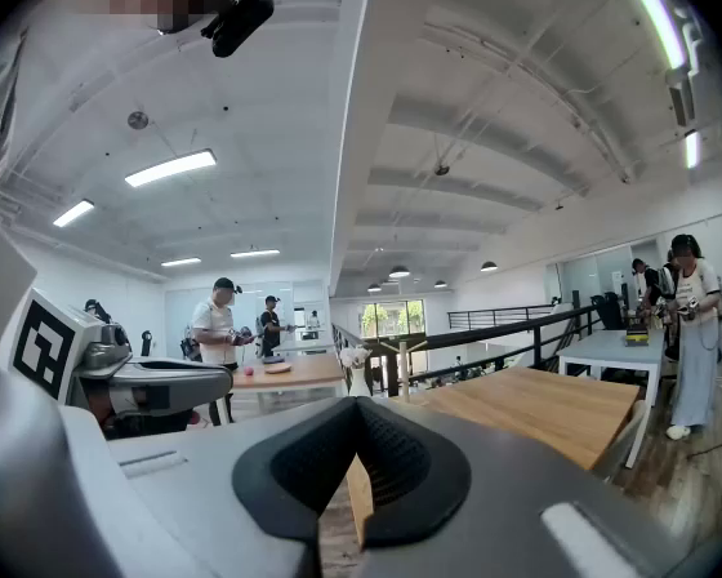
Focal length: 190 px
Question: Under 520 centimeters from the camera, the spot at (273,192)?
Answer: yes

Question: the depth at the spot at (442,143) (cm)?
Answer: ~265 centimeters

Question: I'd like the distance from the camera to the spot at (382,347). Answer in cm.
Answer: ~110 centimeters

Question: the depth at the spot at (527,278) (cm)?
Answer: ~493 centimeters

